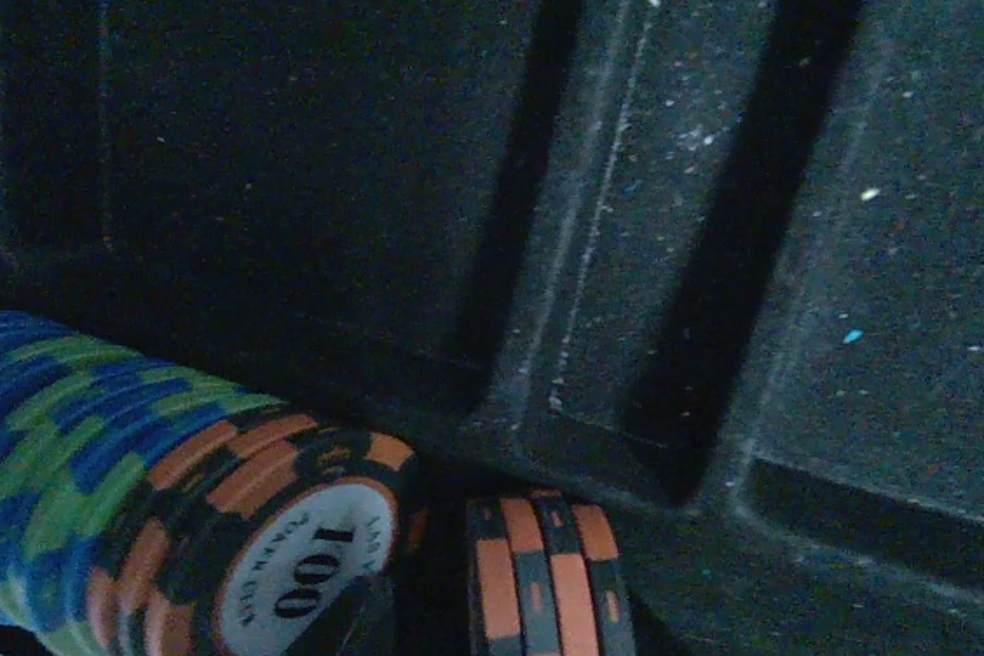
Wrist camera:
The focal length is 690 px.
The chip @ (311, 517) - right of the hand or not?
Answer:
no
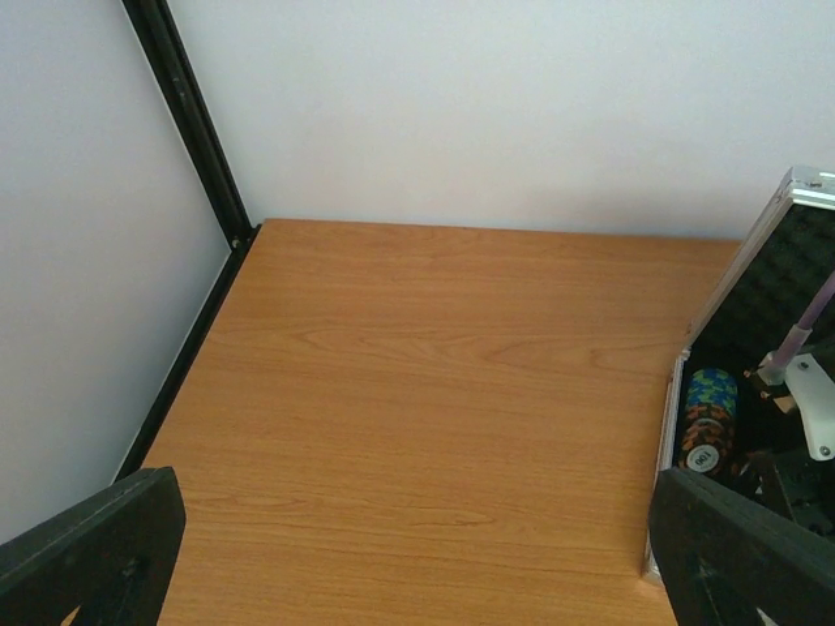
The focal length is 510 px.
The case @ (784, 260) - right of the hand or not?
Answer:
yes
